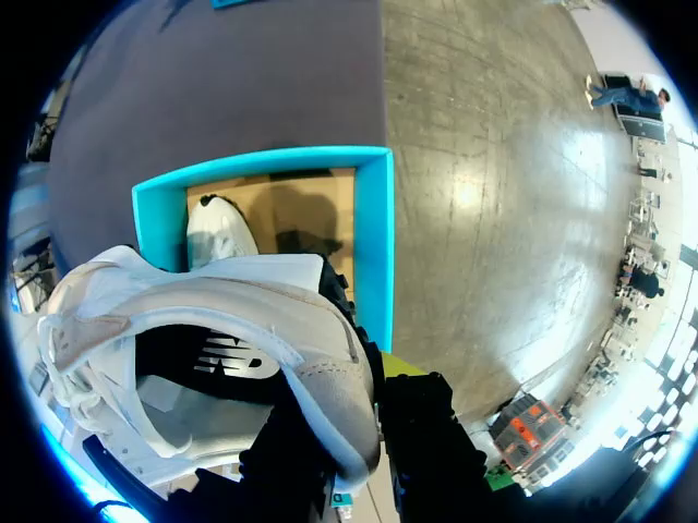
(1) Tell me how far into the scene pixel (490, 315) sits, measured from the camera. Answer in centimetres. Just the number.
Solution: 170.3
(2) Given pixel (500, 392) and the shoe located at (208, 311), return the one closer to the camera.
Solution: shoe located at (208, 311)
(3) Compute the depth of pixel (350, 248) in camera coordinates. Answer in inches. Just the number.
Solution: 14.7
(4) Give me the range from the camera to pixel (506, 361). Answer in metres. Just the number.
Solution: 2.089
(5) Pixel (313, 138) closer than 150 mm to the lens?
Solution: nope
